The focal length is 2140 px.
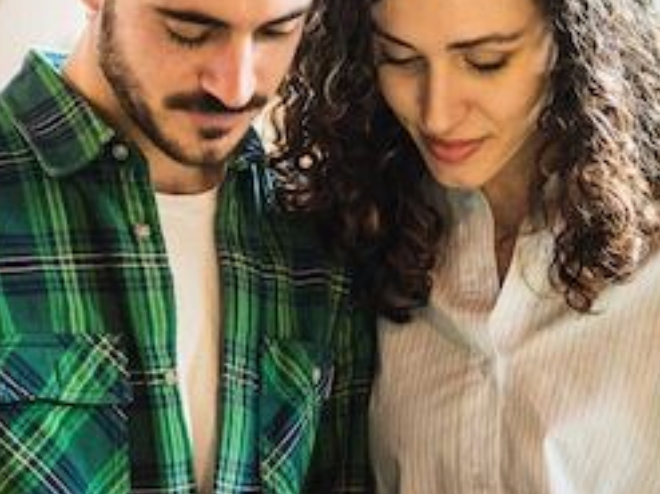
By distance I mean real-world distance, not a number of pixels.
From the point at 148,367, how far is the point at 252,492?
158 mm

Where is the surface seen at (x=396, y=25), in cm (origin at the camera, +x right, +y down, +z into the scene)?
(6, -21, 204)

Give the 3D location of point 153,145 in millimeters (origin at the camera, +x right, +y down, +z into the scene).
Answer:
(-163, -94, 1986)

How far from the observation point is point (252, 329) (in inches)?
78.9

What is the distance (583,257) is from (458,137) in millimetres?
167

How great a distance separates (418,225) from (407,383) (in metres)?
0.16

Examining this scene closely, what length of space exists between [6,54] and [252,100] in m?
2.75

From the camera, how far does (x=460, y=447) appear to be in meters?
2.08

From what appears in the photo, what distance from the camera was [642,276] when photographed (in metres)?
2.08

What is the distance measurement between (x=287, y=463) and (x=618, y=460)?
12.9 inches

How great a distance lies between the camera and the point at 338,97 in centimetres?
215

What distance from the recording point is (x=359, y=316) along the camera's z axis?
2.14m

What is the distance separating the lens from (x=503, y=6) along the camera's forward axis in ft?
6.69

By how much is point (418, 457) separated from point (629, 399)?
214 mm

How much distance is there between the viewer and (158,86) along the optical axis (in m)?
1.90

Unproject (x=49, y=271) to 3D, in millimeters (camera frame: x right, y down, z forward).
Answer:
(-250, 22, 1919)

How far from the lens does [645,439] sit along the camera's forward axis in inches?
81.3

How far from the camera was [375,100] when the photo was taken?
2.14m
